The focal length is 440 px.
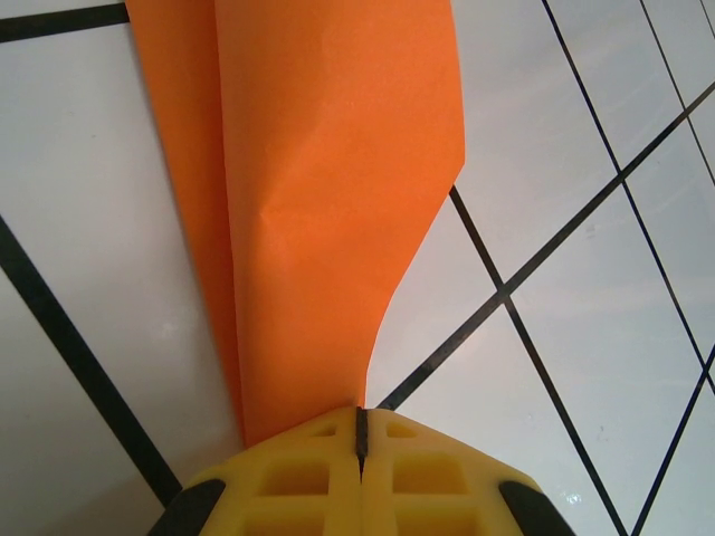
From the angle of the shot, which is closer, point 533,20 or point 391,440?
point 391,440

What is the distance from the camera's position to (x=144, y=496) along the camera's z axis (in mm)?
75

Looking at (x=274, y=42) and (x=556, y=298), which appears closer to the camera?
(x=274, y=42)

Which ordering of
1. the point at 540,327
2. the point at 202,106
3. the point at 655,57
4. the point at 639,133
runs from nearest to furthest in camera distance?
the point at 202,106, the point at 540,327, the point at 639,133, the point at 655,57

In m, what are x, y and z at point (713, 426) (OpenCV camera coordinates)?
(0.161, 0.070, 0.197)

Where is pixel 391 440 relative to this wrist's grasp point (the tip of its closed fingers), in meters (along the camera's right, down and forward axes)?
(0.005, -0.005, -0.018)

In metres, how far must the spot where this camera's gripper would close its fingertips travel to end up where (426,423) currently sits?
0.024

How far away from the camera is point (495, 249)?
13.5 centimetres

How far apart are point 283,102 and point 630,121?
0.193 metres

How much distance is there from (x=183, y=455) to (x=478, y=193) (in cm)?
10.5

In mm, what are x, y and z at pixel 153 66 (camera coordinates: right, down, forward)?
(-40, -40, 86)

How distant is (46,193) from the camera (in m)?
0.074

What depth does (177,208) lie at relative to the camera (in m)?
0.086

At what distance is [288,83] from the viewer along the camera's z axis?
0.246ft

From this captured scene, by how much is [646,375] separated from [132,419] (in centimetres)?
18.2

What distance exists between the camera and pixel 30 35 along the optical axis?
77mm

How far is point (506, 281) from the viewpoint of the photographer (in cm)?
13.6

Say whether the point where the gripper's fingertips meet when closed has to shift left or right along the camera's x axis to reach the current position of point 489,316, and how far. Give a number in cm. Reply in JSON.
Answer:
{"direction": "right", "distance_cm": 3.8}

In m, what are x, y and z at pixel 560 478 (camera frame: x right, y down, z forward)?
(0.063, 0.064, 0.135)

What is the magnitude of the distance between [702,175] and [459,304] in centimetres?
20.9

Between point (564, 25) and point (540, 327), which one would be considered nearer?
point (540, 327)

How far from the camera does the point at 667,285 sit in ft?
0.643

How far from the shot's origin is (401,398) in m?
0.108

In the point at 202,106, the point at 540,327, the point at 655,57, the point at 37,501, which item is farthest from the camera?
the point at 655,57

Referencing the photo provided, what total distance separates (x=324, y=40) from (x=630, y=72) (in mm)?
202

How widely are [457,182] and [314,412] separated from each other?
0.079 metres

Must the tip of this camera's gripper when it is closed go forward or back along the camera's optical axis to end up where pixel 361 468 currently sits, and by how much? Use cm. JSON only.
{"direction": "back", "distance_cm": 2.7}
